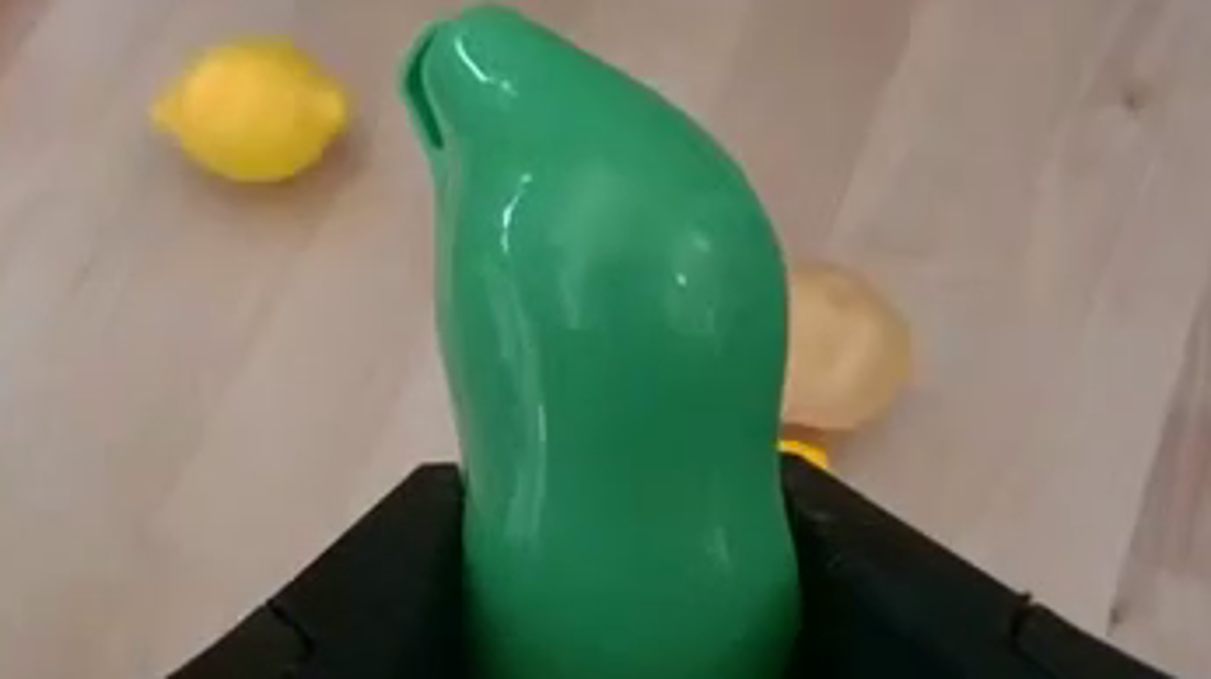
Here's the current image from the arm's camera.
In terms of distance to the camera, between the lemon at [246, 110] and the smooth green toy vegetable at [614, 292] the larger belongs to the lemon.
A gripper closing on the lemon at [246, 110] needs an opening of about 4.4cm.
